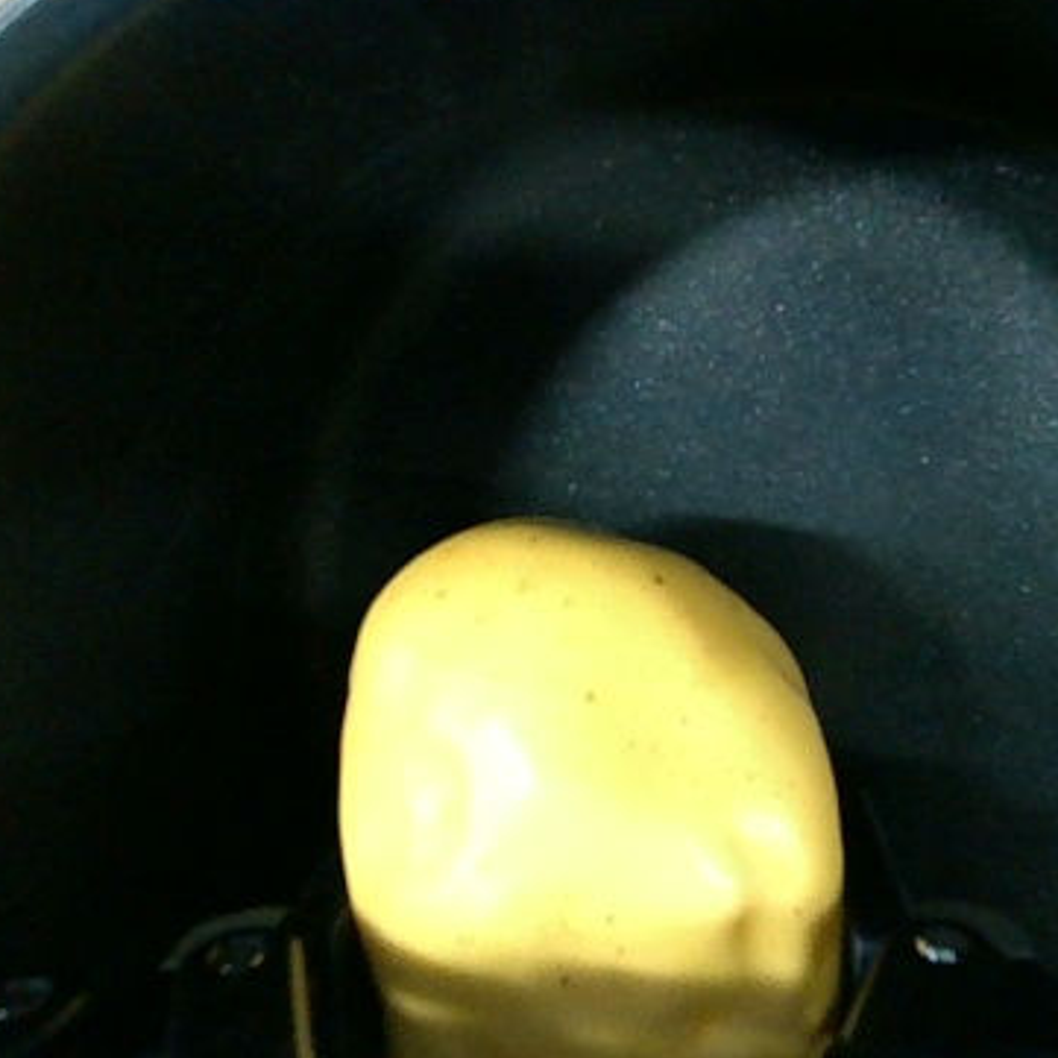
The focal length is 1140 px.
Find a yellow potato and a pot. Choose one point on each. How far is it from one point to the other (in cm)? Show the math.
Yellow potato: pixel (590, 833), depth ~ 11.1 cm
Pot: pixel (956, 191), depth ~ 15.0 cm
Difference in the image plane ~ 8.4 cm
Depth difference = 15.0 - 11.1 = 3.9 cm
Total distance = sqrt(difference in the image plane**2 + depth difference**2) = sqrt(8.4**2 + 3.9**2) = 9.3 cm
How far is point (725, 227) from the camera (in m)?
0.157
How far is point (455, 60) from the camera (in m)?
0.115
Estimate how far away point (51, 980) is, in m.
0.108
